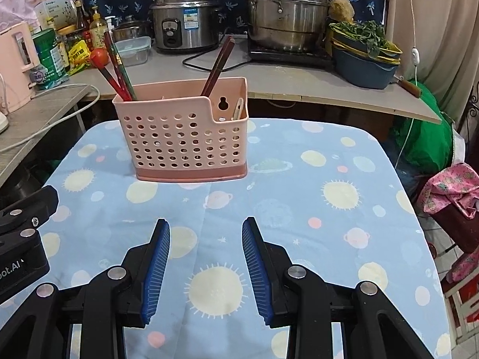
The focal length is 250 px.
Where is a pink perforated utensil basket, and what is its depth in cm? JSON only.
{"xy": [182, 141], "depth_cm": 35.3}
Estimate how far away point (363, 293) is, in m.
0.060
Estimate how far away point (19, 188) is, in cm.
51.0
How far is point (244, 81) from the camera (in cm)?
34.1
